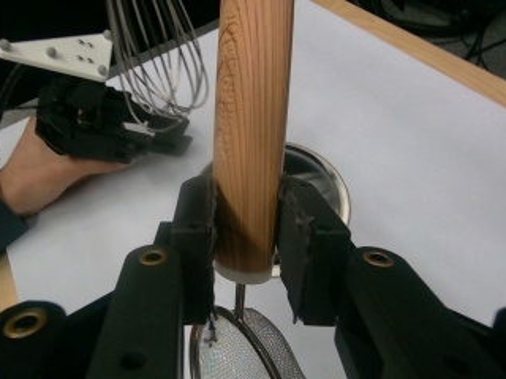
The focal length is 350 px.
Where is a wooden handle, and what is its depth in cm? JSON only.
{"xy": [256, 19], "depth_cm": 8.7}
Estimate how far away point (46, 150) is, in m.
0.312
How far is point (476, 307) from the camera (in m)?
0.249
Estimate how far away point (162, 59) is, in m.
0.473
